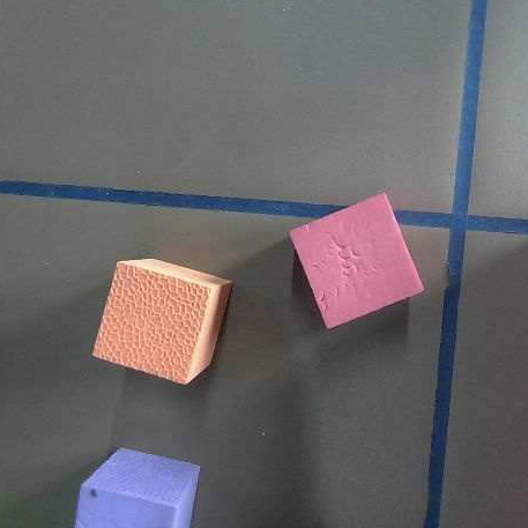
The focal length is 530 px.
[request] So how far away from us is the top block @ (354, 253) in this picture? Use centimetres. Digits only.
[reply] 30.7
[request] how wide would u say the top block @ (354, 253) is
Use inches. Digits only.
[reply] 2.3
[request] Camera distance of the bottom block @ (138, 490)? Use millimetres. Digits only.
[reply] 328
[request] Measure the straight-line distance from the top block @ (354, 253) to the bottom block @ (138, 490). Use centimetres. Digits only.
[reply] 19.6
